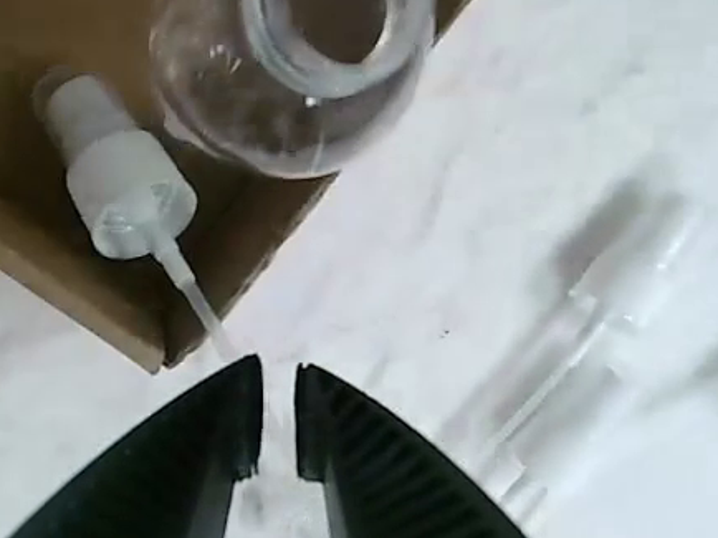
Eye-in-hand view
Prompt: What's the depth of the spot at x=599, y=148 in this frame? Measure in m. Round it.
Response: approximately 0.25m

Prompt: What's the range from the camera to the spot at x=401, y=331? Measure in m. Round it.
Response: approximately 0.23m

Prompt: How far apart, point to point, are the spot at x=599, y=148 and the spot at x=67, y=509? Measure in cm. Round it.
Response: approximately 20cm

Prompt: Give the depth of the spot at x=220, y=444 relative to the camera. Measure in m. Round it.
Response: approximately 0.12m

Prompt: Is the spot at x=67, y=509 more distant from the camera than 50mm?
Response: yes

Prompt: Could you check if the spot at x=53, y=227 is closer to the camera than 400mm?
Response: yes

